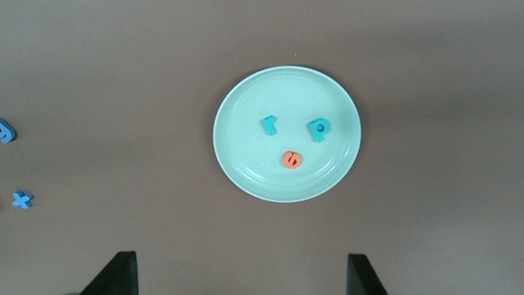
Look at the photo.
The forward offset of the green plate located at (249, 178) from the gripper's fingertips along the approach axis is 13.8 inches.
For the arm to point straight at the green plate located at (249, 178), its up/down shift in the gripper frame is 1.9 inches down.
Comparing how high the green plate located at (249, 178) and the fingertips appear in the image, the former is higher.
